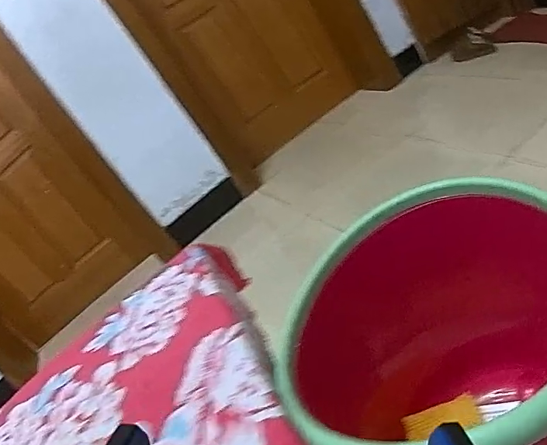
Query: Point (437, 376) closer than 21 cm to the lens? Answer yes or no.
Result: no
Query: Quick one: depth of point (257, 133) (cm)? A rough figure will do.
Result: The depth is 227 cm.
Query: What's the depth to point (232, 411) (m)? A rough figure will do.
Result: Looks like 0.29 m.
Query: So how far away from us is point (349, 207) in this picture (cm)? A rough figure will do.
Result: Approximately 155 cm.
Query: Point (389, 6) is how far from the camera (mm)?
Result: Somewhere near 2135 mm.
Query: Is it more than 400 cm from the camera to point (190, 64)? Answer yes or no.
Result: no
